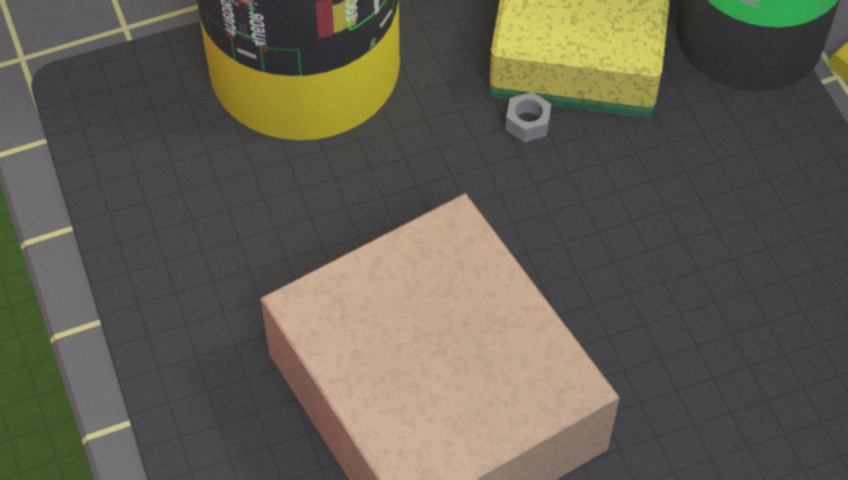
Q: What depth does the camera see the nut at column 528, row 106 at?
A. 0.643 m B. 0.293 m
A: A
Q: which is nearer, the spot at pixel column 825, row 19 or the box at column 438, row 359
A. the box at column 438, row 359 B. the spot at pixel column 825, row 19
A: A
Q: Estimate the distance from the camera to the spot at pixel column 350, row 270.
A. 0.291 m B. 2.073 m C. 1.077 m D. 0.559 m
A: D
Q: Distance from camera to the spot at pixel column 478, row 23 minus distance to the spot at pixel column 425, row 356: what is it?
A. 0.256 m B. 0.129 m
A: B
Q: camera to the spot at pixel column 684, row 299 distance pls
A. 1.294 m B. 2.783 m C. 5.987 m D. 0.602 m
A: D
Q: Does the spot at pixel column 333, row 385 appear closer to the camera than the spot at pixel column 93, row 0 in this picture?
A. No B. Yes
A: B
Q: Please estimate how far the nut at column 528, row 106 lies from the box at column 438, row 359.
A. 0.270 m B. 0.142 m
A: B
